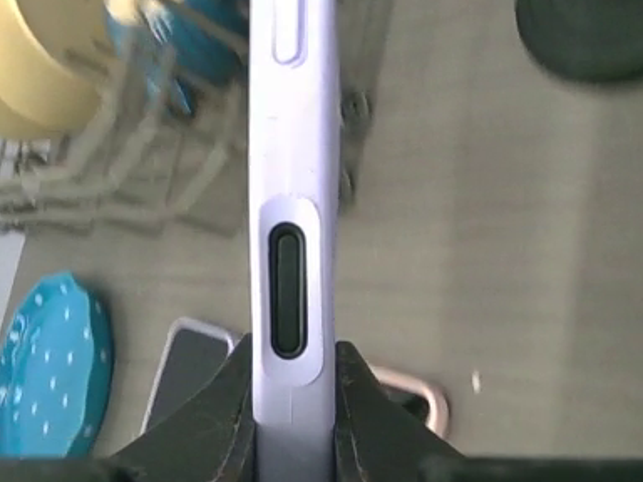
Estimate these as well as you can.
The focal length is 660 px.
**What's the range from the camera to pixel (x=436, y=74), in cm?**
About 36.5 cm from the camera.

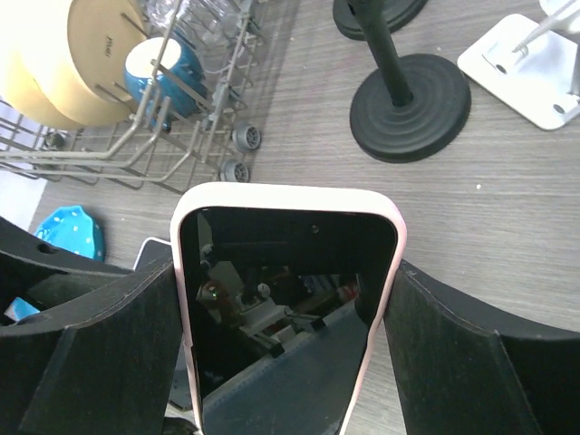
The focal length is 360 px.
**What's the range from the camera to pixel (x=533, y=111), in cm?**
About 28.1 cm from the camera.

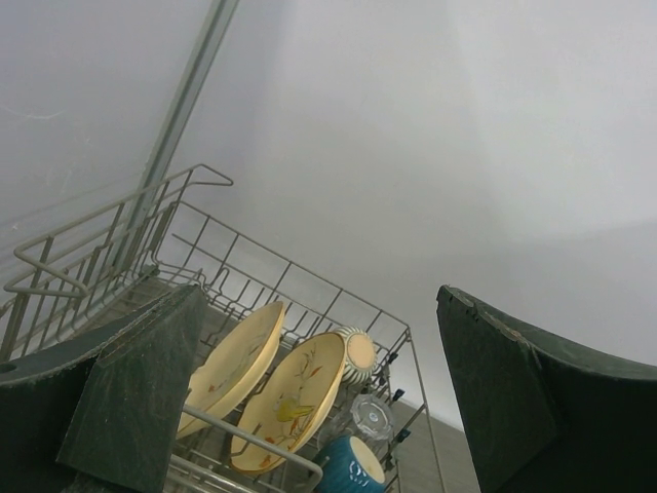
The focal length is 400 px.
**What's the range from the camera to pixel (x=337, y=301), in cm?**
About 79.1 cm from the camera.

